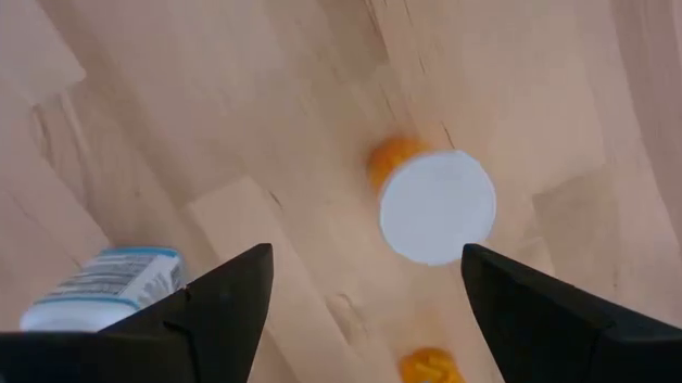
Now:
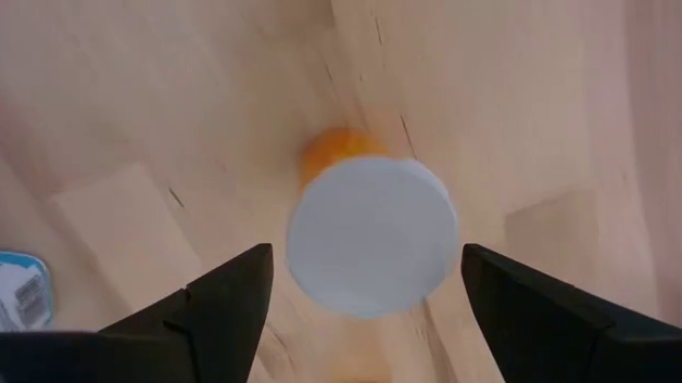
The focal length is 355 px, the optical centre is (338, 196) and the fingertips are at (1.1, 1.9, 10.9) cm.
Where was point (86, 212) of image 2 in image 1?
[210, 214]
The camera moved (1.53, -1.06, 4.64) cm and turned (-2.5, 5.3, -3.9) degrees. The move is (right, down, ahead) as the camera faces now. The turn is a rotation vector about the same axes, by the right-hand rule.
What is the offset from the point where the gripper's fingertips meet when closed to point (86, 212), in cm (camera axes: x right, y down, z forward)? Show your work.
In image 1: (210, 214)
Lens distortion: small
Without the rotation = (210, 214) rotated by (2.5, -5.3, 3.9) degrees = (171, 189)
Disparity in x = 171 - 86 = 85 px
Pixels from centre = 171 - 338 = -167 px
Depth = (focal length * move right - pixels from centre * move ahead) / disparity = (355 * 1.53 - (-167) * 4.64) / 85 = (543.15 - (-774.88)) / 85 = 1318.03 / 85 = 15.5 cm
Right of the camera = (x - centre x) * depth / focal length = (86 - 338) * 15.5 / 355 = -11.0 cm
Down from the camera = (y - centre y) * depth / focal length = (212 - 196) * 15.5 / 355 = 0.7 cm
Offset = (right, down, depth) - fingertips = (-11.0, 0.7, 15.5) - (1.1, 1.9, 10.9) = (-12.1, -1.2, 4.6) cm
If I closed now, would that point be between the fingertips? no
